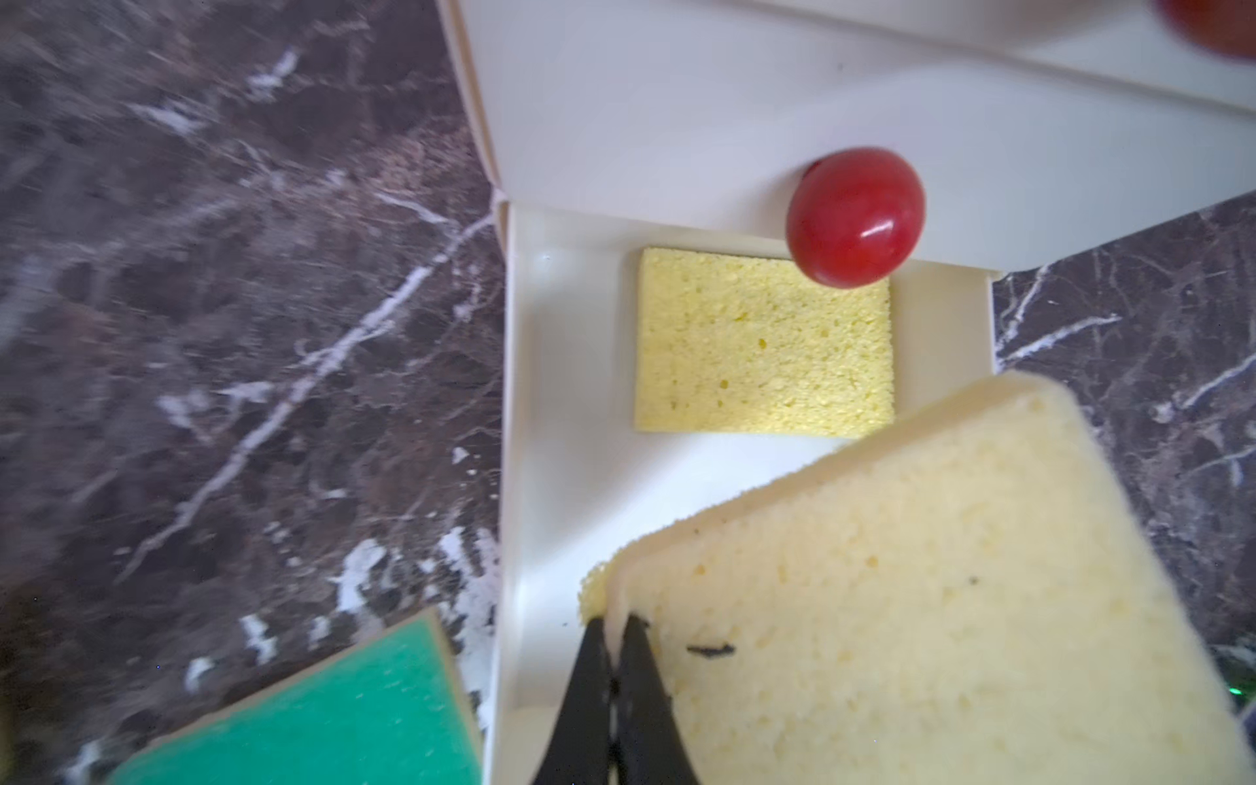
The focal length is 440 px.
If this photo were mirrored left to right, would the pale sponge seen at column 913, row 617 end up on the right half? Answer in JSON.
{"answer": "no"}
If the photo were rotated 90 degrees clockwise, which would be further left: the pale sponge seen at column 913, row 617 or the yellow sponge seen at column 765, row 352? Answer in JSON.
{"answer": "the pale sponge"}
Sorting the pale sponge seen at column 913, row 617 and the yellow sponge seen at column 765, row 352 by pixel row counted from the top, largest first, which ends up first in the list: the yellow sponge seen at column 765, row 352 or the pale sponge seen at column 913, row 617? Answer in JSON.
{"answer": "the pale sponge"}
